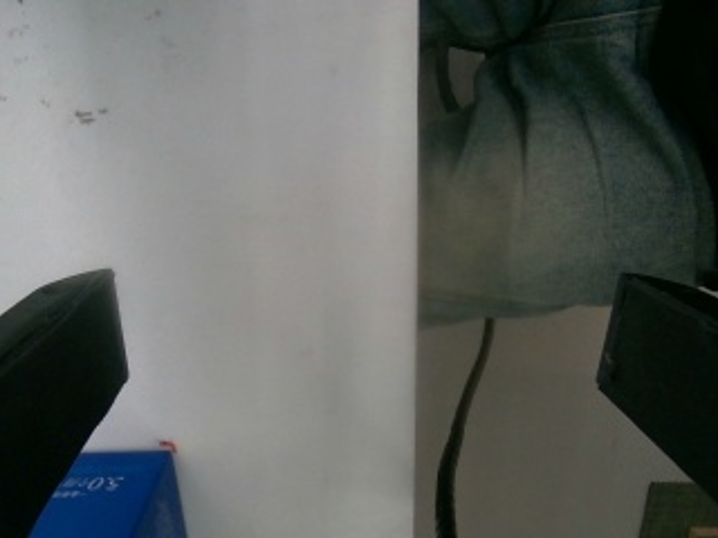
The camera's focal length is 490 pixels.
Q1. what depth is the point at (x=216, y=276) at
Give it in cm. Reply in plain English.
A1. Its depth is about 24.9 centimetres.

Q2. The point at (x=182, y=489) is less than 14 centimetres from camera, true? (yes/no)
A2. No

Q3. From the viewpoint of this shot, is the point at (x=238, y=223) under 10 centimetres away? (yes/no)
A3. No

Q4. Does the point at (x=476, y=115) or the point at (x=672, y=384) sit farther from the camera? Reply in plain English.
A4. The point at (x=476, y=115), by depth.

